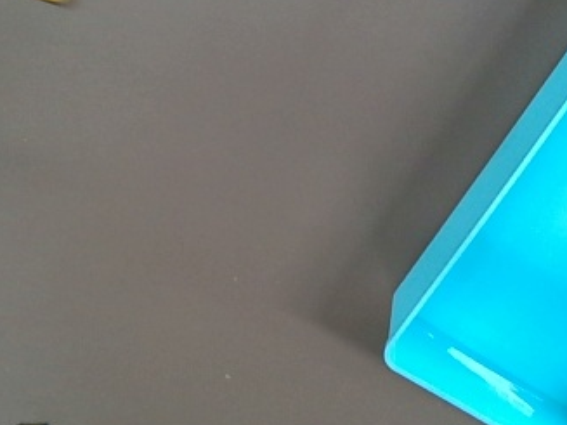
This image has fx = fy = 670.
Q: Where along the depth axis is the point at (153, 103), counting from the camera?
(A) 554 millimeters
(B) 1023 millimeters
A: A
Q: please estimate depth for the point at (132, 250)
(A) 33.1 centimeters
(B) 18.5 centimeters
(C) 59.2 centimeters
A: C
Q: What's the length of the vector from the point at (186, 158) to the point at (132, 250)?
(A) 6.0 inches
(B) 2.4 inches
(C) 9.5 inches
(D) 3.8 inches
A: D
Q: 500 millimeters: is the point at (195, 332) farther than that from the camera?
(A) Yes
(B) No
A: A
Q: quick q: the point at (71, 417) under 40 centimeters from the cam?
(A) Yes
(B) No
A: B
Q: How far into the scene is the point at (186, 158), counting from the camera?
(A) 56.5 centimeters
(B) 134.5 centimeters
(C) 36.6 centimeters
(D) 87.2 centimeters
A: A
